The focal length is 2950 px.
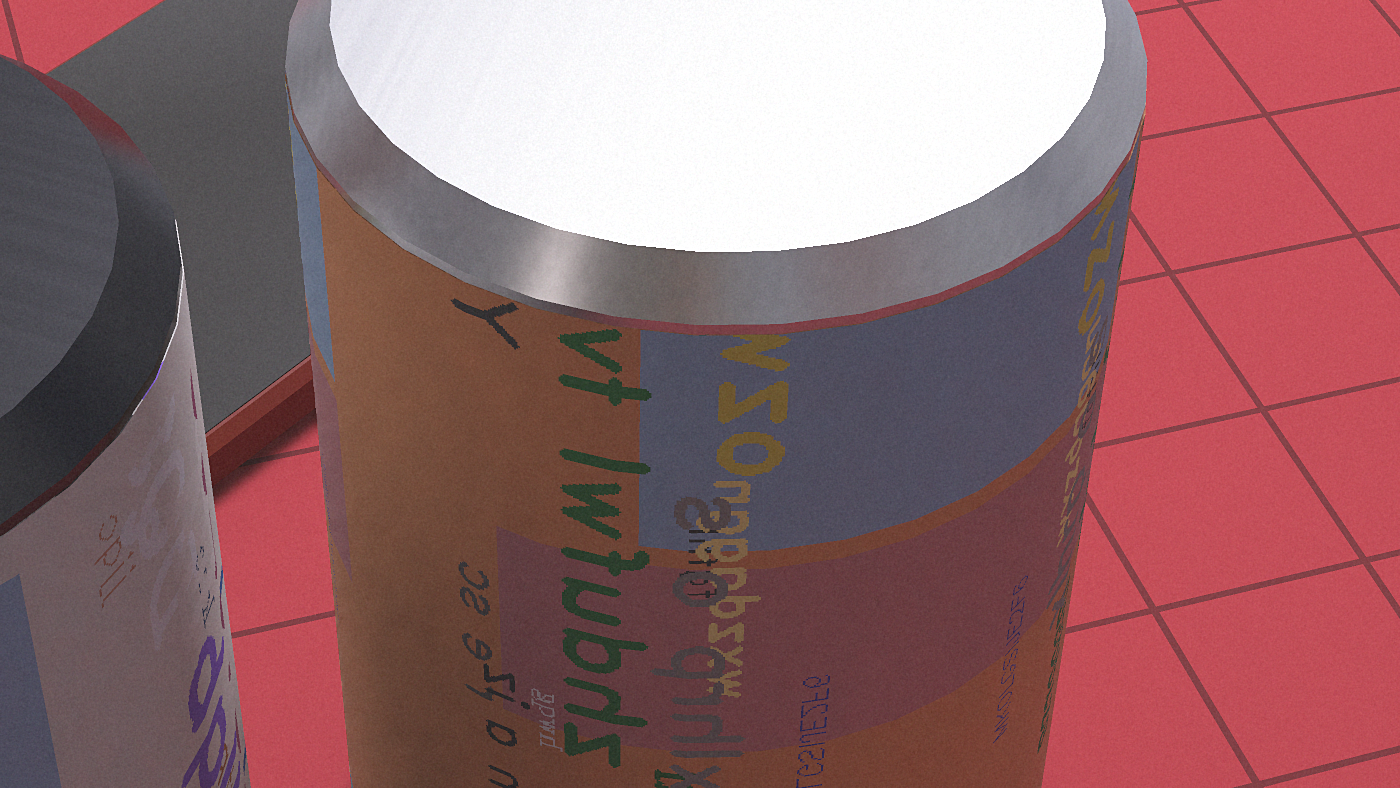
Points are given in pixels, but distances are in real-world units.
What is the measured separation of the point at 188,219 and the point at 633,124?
161 millimetres

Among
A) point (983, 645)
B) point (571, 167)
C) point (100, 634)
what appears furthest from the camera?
point (983, 645)

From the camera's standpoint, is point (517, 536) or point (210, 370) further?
point (210, 370)

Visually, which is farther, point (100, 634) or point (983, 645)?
point (983, 645)

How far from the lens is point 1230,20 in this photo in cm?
44.0

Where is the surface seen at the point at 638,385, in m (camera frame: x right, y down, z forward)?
(-0.005, -0.001, 0.232)

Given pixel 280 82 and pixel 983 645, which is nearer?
pixel 983 645

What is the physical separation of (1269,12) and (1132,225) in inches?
2.24

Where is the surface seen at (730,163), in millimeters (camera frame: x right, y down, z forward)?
(2, -18, 236)

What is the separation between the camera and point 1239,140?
0.418m

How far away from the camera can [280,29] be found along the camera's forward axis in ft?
1.375

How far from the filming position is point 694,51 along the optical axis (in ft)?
0.809

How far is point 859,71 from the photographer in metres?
0.245

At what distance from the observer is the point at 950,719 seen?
0.886 ft

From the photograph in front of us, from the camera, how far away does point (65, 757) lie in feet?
0.692

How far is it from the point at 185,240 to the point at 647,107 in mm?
157

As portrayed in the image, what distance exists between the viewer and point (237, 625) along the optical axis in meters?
0.347

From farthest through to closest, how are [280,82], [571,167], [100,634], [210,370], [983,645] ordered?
[280,82]
[210,370]
[983,645]
[571,167]
[100,634]

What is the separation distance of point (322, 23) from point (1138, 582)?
0.145 meters

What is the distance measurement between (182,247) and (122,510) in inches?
7.20

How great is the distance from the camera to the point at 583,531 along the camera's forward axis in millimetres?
245

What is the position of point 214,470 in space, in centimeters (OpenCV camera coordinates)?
(-5.9, 0.9, 36.0)
